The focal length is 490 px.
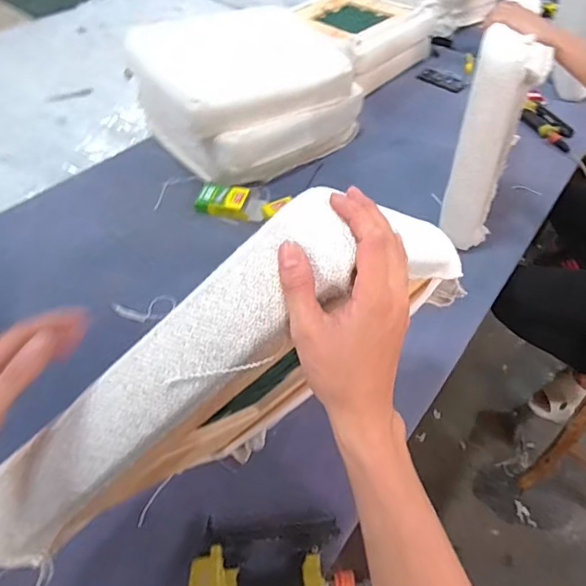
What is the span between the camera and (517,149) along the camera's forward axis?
124.2cm

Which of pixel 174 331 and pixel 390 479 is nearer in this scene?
pixel 390 479

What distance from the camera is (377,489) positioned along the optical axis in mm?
328

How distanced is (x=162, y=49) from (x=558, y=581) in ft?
5.416

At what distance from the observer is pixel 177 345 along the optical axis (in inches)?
15.31

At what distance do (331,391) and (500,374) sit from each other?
1526 millimetres

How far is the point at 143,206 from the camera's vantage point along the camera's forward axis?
114.3 cm

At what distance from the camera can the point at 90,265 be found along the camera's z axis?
1016 millimetres

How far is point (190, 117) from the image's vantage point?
1.074 metres

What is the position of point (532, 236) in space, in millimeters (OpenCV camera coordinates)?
(570, -134, 1087)

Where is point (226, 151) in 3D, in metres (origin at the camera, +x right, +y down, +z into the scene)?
(-0.146, -0.325, 1.102)

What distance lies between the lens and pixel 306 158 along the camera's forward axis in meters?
1.230

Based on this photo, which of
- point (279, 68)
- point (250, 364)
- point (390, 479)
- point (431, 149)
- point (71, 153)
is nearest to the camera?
point (390, 479)

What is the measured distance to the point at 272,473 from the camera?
0.799 meters

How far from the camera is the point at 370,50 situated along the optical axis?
4.371 ft

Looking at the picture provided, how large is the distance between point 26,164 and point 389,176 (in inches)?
40.27

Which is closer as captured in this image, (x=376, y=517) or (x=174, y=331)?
(x=376, y=517)

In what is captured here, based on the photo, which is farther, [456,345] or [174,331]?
[456,345]

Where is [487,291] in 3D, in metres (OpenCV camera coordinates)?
(0.418, -0.004, 1.005)

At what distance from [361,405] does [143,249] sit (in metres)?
0.828

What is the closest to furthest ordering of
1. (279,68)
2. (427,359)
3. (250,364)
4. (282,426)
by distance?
(250,364) < (282,426) < (427,359) < (279,68)

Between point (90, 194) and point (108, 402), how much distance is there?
855 mm

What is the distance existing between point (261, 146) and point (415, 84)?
28.49 inches
